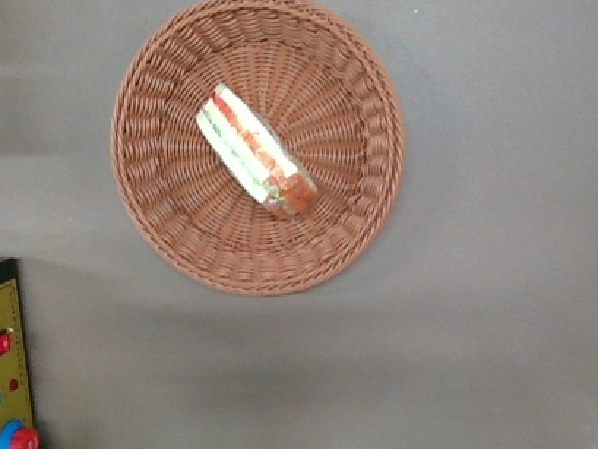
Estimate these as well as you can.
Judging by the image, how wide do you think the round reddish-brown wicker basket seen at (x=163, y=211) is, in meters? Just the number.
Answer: 0.292
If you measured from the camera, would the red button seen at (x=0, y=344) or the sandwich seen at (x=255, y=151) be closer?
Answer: sandwich
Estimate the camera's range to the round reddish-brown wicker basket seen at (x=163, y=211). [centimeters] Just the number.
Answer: 60.5
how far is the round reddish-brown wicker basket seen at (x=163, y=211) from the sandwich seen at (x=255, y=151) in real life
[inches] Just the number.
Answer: 5.7
